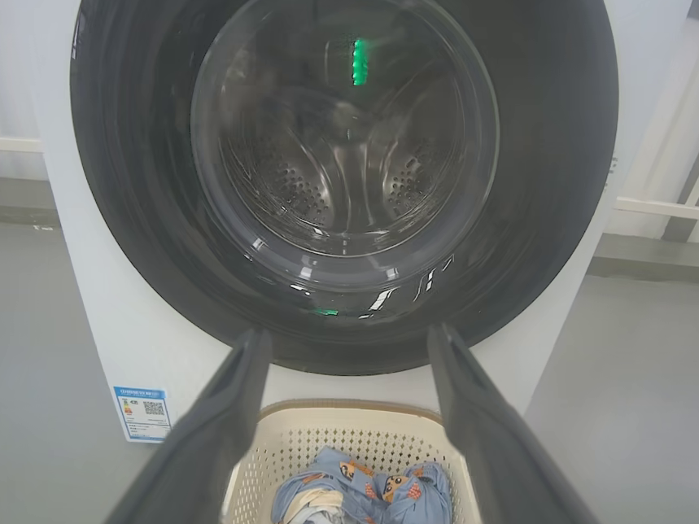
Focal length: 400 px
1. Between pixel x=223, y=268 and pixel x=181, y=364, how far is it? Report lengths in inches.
6.7 in
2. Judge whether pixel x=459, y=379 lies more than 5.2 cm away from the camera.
yes
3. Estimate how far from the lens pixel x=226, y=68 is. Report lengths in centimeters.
38.8 cm
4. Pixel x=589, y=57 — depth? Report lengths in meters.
0.325 m
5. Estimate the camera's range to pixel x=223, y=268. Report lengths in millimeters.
444 mm
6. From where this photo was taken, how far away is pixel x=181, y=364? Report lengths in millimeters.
519 mm
